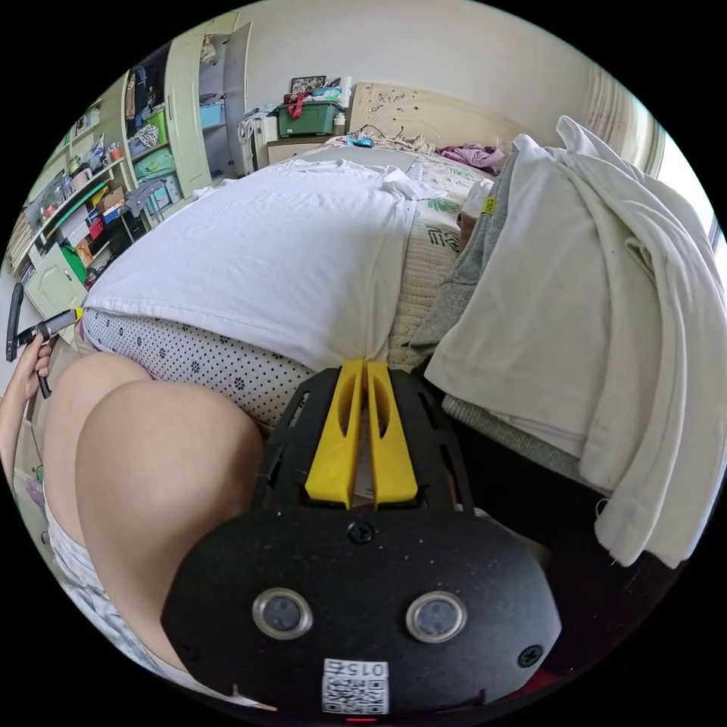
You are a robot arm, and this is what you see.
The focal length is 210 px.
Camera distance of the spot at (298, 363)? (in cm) Around 20cm
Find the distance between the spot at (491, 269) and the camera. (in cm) Around 13cm
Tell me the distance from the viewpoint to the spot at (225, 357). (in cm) Around 20cm
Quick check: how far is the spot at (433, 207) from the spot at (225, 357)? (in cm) Around 59cm
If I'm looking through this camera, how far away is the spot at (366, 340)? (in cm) Around 22cm
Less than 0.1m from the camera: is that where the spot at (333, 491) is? Yes
